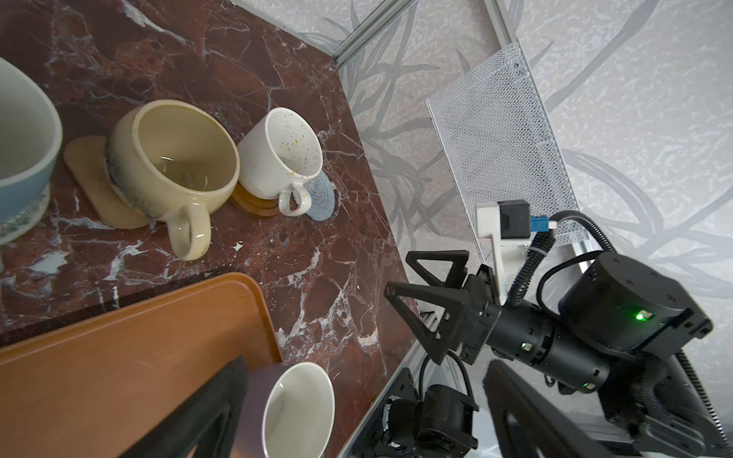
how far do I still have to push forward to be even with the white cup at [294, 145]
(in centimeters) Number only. 33.0
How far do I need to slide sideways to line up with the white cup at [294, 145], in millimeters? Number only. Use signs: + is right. -100
